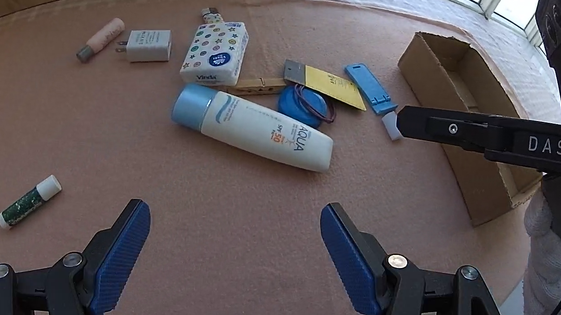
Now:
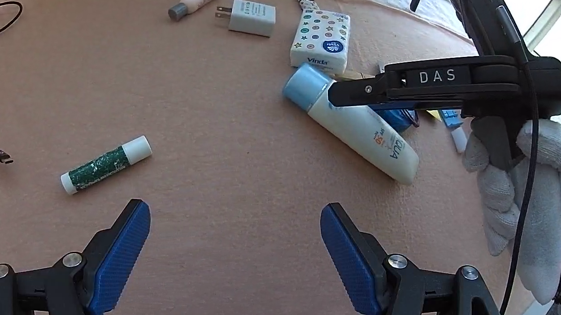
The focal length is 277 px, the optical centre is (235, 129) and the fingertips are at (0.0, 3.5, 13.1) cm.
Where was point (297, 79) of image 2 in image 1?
[181, 100]
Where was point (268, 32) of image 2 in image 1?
[165, 56]
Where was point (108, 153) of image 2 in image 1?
[27, 193]
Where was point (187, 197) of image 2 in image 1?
[91, 223]
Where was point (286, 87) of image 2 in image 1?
[174, 109]
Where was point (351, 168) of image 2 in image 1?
[253, 173]
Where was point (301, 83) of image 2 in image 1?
[185, 104]
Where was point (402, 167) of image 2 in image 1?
[312, 156]
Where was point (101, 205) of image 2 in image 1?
[31, 236]
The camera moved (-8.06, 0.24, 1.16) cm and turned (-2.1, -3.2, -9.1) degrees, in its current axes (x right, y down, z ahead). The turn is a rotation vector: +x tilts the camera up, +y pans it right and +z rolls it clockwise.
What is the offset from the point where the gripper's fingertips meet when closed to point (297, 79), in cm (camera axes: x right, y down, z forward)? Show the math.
Same point in image 1: (181, 100)
Lens distortion: small
Corrected for the turn = (181, 100) rotated by (2.1, 3.2, 9.1) degrees = (203, 83)
Shift in x = 203 − 297 = -94 px
Pixels from centre = 203 − 235 = -32 px
Depth = (focal length × move right − pixels from centre × move ahead) / shift = (277 × (-8.06) − (-32) × 1.16) / (-94) = (-2232.62 − (-37.12)) / (-94) = -2195.5 / (-94) = 23.4 cm
Right of the camera ≈ 5.3 cm
Down from the camera ≈ -4.4 cm
Offset = (right, down, depth) − fingertips = (5.3, -4.4, 23.4) − (0.0, 3.5, 13.1) = (5.3, -7.9, 10.3) cm
If I closed now, would that point be between the fingertips? no
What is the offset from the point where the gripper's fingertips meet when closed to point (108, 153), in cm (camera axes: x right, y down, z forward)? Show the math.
Same point in image 1: (27, 193)
Lens distortion: too large to triangulate
Depth by eye ≈ 17.9 cm
Right of the camera ≈ -8.9 cm
Down from the camera ≈ 1.7 cm
Offset = (right, down, depth) − fingertips = (-8.9, 1.7, 17.9) − (0.0, 3.5, 13.1) = (-8.9, -1.8, 4.8) cm
If I closed now, would that point be between the fingertips? no
